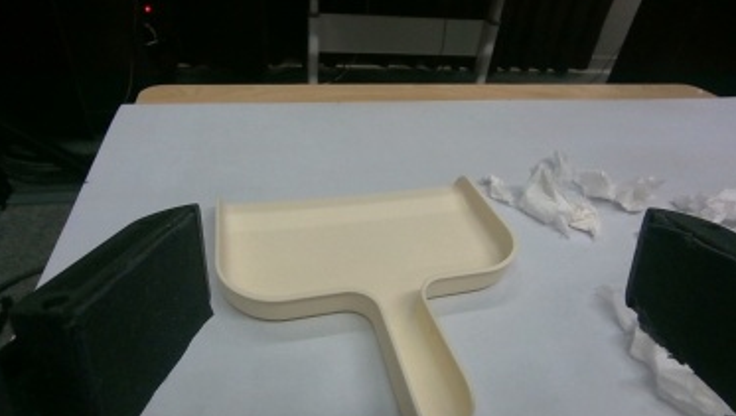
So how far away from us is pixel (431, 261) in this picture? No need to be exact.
approximately 26 cm
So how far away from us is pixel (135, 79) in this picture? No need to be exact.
approximately 132 cm
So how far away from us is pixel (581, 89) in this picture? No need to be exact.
approximately 60 cm
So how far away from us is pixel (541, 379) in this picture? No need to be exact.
approximately 20 cm
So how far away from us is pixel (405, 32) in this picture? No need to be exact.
approximately 175 cm
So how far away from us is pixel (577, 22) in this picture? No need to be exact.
approximately 235 cm
